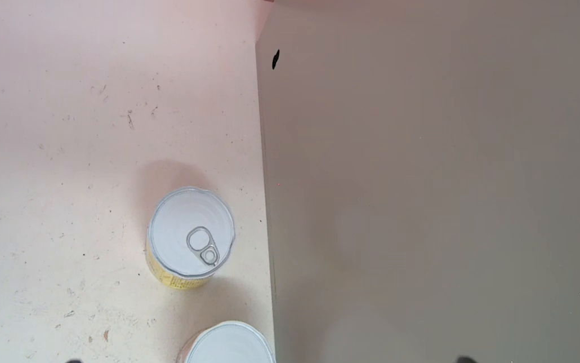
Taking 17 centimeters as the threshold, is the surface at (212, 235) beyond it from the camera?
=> Yes
